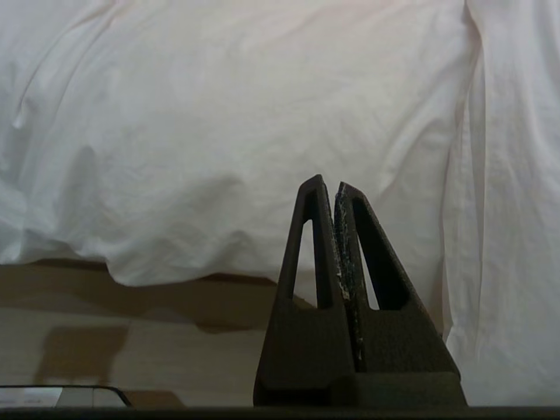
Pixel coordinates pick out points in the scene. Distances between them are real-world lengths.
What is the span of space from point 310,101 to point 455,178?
0.13 metres

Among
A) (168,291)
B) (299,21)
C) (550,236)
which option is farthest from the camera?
(168,291)

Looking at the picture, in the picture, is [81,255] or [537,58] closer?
[537,58]

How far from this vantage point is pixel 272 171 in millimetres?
310

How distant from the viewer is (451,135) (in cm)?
30.0

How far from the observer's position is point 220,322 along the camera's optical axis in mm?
783

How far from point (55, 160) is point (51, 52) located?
0.10 m

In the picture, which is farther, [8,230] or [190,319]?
[190,319]

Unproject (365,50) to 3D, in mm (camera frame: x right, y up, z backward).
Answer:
(72, 134, -313)

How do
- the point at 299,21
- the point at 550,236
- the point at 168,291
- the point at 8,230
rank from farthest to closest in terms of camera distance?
the point at 168,291, the point at 8,230, the point at 299,21, the point at 550,236

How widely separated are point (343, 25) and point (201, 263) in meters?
0.25

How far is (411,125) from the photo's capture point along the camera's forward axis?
0.985 feet

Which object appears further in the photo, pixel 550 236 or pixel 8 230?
pixel 8 230

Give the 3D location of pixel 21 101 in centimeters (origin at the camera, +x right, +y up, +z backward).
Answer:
(-23.8, 10.1, -36.6)

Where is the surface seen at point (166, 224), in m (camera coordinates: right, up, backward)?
(-0.099, -0.013, -0.342)

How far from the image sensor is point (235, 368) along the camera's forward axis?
733 mm

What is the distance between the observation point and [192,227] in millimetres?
343

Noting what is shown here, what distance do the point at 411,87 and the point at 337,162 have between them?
0.09 m

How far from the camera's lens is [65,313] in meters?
0.83

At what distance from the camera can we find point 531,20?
28.2 cm

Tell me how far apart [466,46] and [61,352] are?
85.2cm

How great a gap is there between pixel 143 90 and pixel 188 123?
5.5cm

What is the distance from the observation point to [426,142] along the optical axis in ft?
0.99
